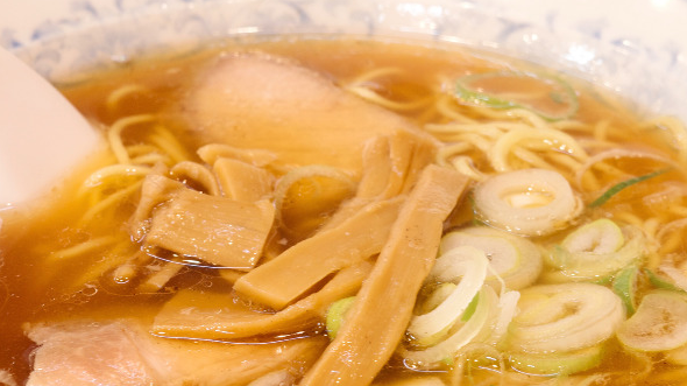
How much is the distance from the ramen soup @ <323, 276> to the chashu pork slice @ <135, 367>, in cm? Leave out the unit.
4.2
